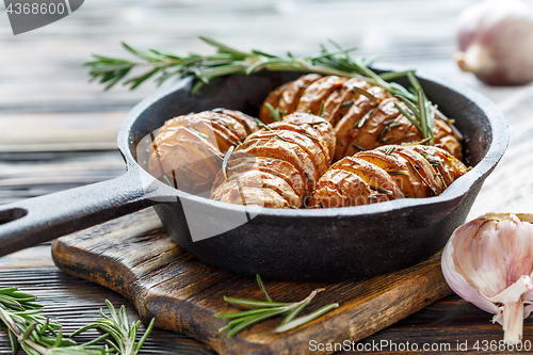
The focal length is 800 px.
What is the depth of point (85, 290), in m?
0.367
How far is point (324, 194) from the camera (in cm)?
33.1
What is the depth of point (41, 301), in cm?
35.9
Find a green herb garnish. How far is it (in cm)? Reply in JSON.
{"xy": [264, 62], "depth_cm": 43.0}
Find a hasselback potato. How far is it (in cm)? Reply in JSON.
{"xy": [355, 114], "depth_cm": 39.1}
